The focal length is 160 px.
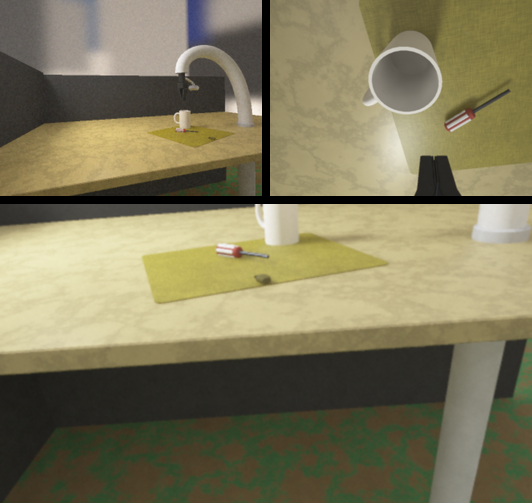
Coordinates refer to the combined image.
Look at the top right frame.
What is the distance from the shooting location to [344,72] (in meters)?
0.271

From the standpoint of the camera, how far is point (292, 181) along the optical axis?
17.03 inches

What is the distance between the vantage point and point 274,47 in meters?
0.263

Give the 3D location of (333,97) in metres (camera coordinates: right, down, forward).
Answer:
(-0.116, -0.002, 0.296)

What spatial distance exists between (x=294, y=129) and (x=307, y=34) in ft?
0.638

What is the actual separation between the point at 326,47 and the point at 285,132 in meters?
0.209

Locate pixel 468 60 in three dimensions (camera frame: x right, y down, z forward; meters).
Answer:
(0.103, -0.058, 0.236)

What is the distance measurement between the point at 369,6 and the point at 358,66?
87 millimetres

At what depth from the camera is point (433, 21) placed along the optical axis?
0.711 ft

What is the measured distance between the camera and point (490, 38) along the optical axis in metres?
0.218

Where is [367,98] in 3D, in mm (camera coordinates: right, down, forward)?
(-36, 1, 182)

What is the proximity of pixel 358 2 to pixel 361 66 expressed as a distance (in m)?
0.088

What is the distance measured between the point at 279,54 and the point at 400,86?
19.9cm

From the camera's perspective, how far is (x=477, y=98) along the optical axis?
0.265 m

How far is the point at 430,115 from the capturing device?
29.2 cm

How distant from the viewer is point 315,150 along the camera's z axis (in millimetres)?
368

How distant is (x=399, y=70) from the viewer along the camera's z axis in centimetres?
25.2
